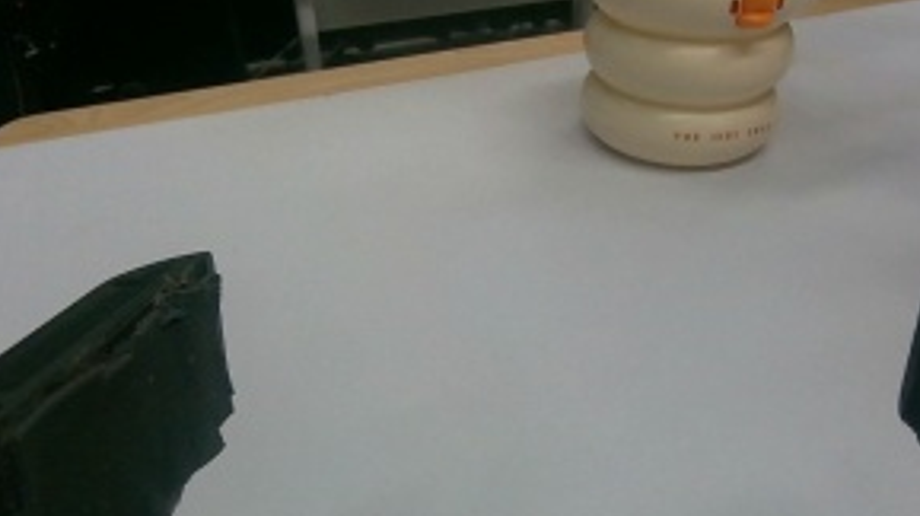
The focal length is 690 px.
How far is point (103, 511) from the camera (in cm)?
6.4
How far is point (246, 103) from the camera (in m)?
0.463
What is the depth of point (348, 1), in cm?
172.0
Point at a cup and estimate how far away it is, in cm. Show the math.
Pixel: (689, 39)
Edges: (588, 37), (791, 52)
Apparent size = sqrt((791 - 588)^2 + (52 - 37)^2) = 204 px
Actual size: about 9.5 cm
Depth = focal length * actual size / apparent size = 690 * 9.5 / 204 = 32.1 cm
